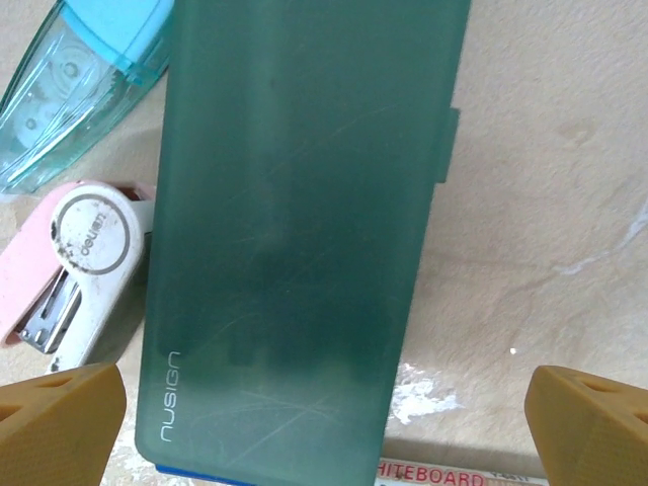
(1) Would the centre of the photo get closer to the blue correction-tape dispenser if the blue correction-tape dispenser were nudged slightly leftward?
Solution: no
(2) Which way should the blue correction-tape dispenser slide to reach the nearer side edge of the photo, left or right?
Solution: left
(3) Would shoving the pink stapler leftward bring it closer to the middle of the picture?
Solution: no
